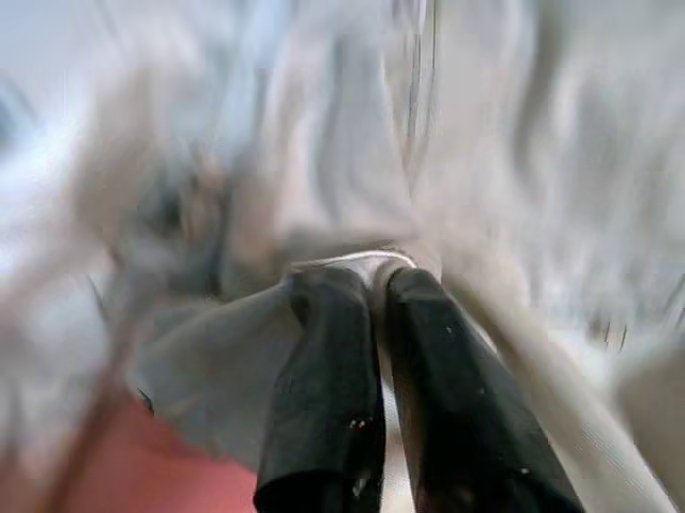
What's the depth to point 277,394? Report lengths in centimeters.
The camera is 6.3 cm from point 277,394.

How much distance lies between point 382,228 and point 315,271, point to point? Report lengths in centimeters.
I'd say 4.1 cm.

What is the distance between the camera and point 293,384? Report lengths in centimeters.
Roughly 6.2 cm.

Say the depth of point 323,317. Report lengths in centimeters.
Roughly 7.2 cm from the viewpoint.

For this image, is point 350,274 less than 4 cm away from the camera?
no

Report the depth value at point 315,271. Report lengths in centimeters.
That's 9.7 cm.

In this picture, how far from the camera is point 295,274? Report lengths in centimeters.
It's about 10.3 cm away.

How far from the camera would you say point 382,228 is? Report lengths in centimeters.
Depth: 13.1 cm.

